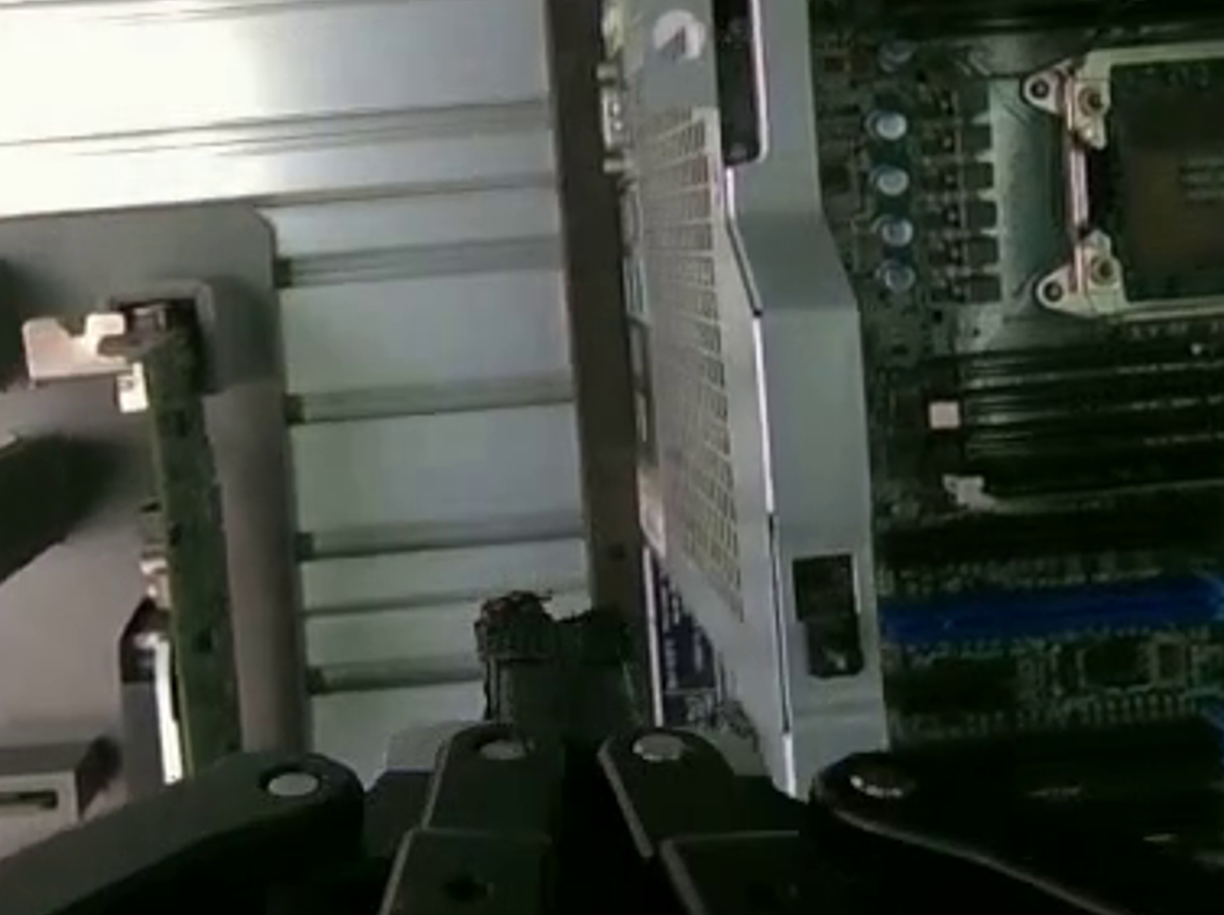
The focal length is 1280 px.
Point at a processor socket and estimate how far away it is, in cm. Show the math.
Position in the image: (1212, 154)
Endpoints: (1194, 46), (1209, 309)
Size in pixels = sqrt((1209 - 1194)**2 + (309 - 46)**2) = 263 px
True size ~ 7.3 cm
Distance = focal length * true size / size in pixels = 1280 * 7.3 / 263 = 35.5 cm
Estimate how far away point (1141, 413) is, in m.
0.35
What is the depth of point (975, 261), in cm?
34.8
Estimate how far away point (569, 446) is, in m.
0.37
